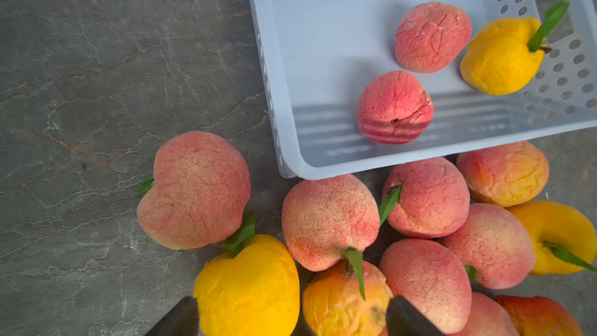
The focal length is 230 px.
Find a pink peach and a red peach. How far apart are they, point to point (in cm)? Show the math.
Pink peach: at (491, 243), depth ≈ 19.2 cm
Red peach: at (190, 210), depth ≈ 13.8 cm
Offset in the image plane ≈ 22.7 cm
Depth offset = 19.2 - 13.8 = 5.4 cm
Straight-line distance = sqrt(offset in the image plane^2 + depth offset^2) = sqrt(22.7^2 + 5.4^2) = 23.3 cm
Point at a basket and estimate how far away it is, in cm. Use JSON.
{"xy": [329, 11], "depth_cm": 24.5}
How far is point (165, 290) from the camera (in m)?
0.181
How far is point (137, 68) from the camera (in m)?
0.195
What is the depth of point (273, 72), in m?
0.136
